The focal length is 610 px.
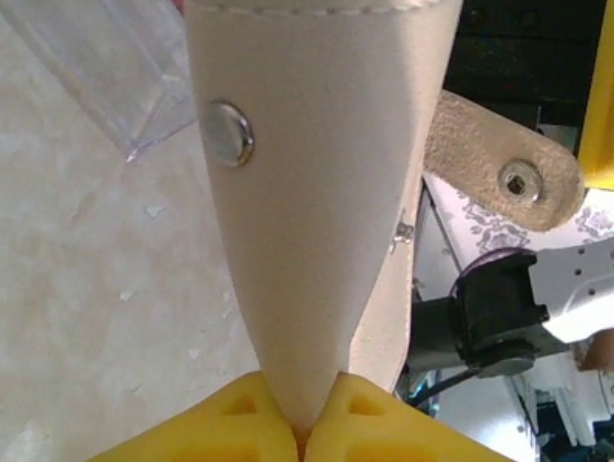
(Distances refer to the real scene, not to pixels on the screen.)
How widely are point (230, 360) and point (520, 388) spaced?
84.2 centimetres

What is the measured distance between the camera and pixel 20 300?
9.36 inches

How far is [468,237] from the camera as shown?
0.852m

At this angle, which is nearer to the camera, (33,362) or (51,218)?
(33,362)

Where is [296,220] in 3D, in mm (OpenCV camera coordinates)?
(-1, -1, 68)

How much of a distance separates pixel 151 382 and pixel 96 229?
0.077 metres

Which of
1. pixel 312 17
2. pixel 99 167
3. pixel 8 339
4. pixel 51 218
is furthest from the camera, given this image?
pixel 99 167

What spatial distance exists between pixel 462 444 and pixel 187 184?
29.7 centimetres

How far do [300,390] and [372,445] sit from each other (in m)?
0.012

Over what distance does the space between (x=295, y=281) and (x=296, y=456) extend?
0.065 ft

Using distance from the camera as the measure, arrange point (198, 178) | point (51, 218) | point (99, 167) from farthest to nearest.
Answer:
point (198, 178) > point (99, 167) > point (51, 218)

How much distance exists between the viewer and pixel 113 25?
31.6cm

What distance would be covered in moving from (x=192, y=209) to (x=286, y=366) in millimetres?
281

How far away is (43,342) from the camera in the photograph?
24.3 centimetres

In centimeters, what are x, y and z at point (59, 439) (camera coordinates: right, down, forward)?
(-9.7, 8.1, 24.0)

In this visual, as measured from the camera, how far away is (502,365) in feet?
1.626

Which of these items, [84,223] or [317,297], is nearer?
[317,297]

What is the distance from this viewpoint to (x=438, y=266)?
0.790 m

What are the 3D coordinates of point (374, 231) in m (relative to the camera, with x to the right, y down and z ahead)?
(0.008, 0.000, 0.072)

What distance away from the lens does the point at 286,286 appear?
7.3 centimetres

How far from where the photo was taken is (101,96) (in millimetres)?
299

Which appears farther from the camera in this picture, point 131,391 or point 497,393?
point 497,393

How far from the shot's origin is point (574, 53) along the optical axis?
18.1cm
